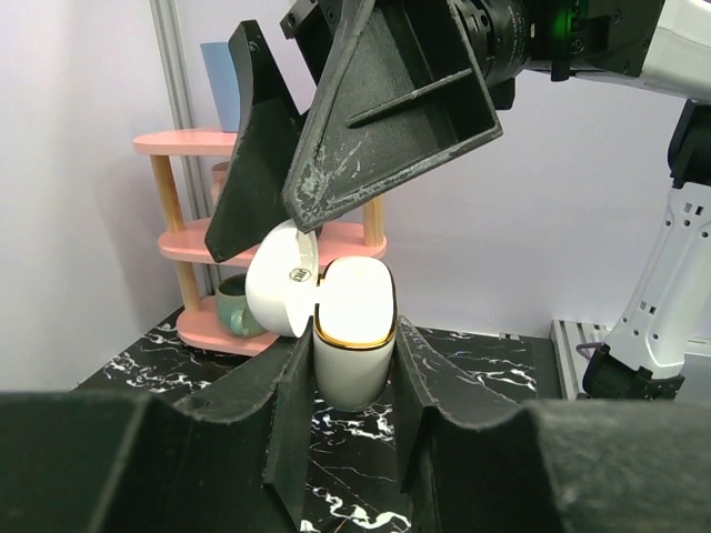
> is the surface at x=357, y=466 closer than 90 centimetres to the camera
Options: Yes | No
Yes
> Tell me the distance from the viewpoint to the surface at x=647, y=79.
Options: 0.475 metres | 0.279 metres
0.279 metres
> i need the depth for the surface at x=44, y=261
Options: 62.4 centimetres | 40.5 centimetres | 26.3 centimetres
62.4 centimetres
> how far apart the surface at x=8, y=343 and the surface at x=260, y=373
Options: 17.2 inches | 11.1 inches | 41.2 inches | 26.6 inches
26.6 inches
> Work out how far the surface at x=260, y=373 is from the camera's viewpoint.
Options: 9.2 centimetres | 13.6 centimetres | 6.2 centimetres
9.2 centimetres
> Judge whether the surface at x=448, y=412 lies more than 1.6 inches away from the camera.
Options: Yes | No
Yes
